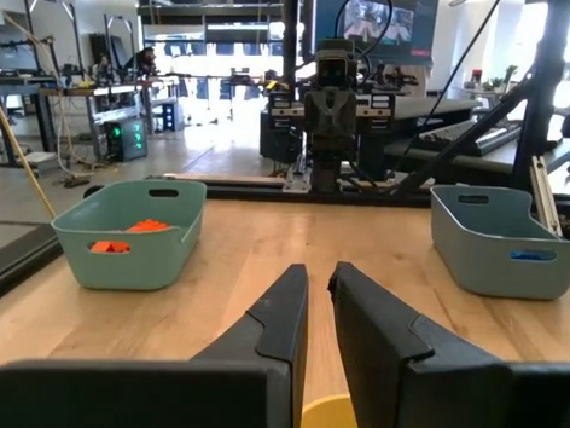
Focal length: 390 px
What is the depth value of point 471,196? Use m. No need to be exact.
Answer: 0.59 meters
What is the depth value of point 139,163? Use m. No need to be exact.
Answer: 4.44 meters
What is the depth value of point 370,223? Use m. No need to be exact.
Answer: 0.66 meters
What is the depth value of point 542,128? Use m. No need to be exact.
Answer: 0.68 meters
What is the depth value of point 242,151? Use m. No need to be exact.
Answer: 4.98 meters
What is the depth value of point 544,329? Use m. No need to be exact.
Answer: 0.39 meters
